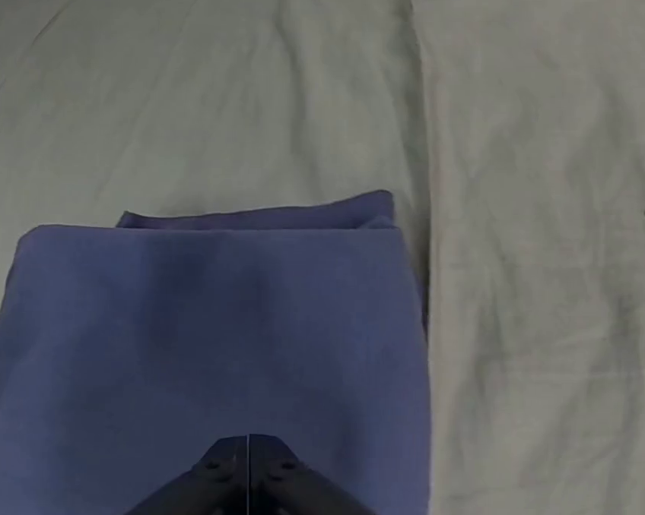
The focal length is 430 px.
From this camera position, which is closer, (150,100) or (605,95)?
(605,95)

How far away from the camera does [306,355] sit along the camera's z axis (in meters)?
0.163

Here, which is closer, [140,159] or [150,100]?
[140,159]

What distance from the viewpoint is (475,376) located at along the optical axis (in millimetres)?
185

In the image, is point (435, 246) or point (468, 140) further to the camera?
point (468, 140)

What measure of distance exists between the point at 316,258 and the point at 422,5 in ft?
0.881

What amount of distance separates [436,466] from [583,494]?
0.071m

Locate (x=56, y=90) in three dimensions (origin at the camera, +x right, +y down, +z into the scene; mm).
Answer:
(-269, -178, 367)

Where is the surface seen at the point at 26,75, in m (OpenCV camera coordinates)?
(-0.349, -0.227, 0.407)

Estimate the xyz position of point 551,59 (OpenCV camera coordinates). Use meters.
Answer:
(0.173, -0.142, 0.272)

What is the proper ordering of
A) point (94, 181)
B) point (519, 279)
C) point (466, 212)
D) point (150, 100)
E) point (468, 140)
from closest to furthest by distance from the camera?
point (519, 279) < point (466, 212) < point (468, 140) < point (94, 181) < point (150, 100)

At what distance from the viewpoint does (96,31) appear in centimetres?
41.5

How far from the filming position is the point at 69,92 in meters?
0.358

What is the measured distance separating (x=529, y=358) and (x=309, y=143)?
175 millimetres

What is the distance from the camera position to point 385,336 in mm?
164

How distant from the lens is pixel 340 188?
9.61 inches

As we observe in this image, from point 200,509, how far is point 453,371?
142 millimetres

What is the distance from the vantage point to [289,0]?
355 mm

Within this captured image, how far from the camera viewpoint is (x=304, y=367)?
6.33 inches

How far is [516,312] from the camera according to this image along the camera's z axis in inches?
7.68

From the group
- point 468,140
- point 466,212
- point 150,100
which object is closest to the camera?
point 466,212

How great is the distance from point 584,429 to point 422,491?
0.084 meters
